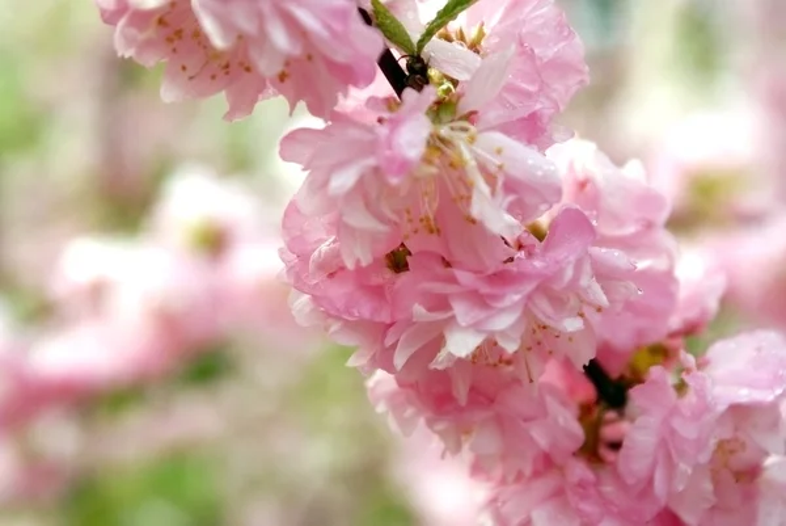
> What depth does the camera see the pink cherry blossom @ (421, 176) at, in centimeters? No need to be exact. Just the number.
23
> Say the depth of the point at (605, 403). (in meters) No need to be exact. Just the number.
0.28
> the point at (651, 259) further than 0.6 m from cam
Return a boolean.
false
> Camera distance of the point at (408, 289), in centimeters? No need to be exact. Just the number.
24
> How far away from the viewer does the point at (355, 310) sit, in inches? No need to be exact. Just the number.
9
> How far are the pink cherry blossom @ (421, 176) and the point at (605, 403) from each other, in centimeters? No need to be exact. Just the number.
7
